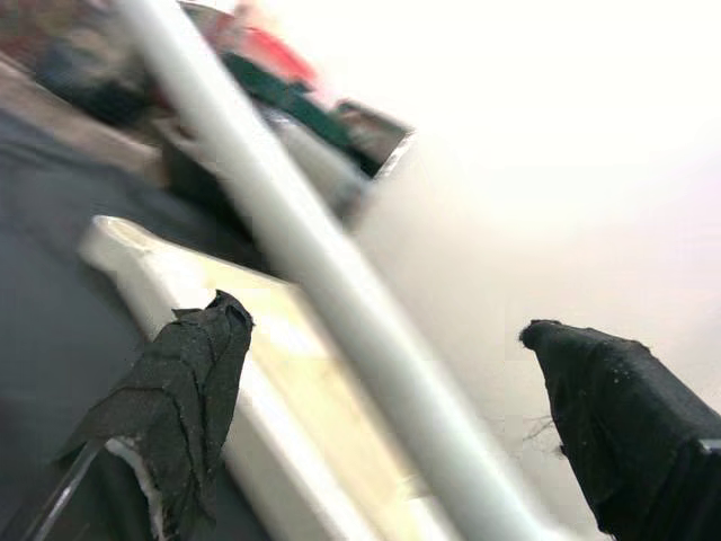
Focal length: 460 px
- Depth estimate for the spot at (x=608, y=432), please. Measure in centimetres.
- About 7.5 centimetres
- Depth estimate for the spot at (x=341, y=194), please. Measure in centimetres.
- About 85.9 centimetres
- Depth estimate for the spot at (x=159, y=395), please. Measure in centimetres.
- About 6.5 centimetres
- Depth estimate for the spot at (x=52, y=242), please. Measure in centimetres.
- About 37.7 centimetres
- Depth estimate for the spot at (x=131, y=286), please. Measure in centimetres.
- About 39.2 centimetres
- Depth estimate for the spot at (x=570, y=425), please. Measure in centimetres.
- About 8.6 centimetres
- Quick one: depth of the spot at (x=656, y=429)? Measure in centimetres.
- About 6.6 centimetres
